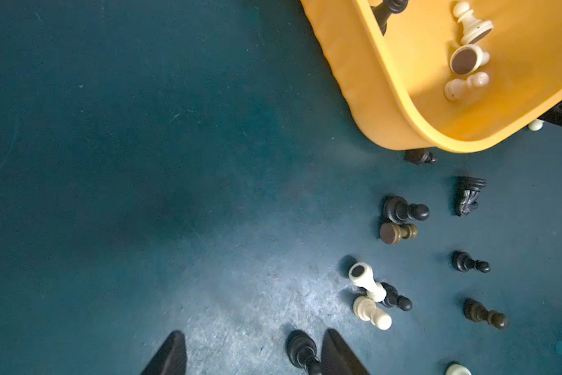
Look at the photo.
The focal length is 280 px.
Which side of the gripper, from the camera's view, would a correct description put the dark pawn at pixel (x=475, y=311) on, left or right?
right
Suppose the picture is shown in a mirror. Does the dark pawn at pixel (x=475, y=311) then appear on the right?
no
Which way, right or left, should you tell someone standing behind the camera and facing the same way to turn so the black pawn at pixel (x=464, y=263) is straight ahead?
right
